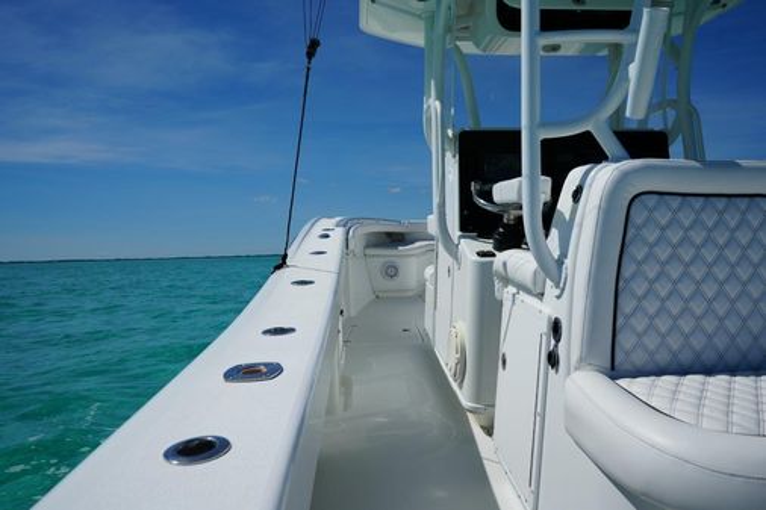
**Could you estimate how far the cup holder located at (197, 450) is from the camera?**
0.98 meters.

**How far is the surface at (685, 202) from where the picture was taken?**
1.27 meters.

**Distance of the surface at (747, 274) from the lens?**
1.30 meters.

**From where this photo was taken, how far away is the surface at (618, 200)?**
1.25 meters.

